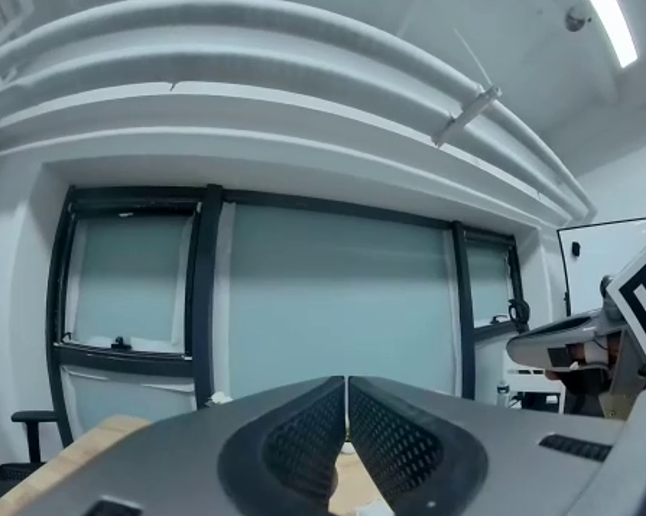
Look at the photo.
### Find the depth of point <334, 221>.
roughly 1291 millimetres

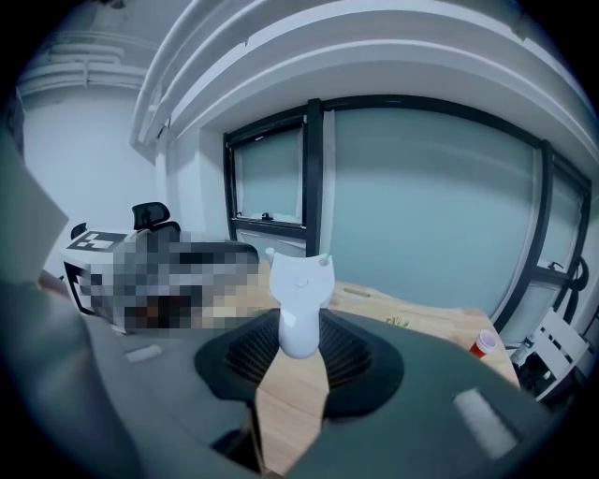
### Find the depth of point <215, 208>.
roughly 1185 millimetres

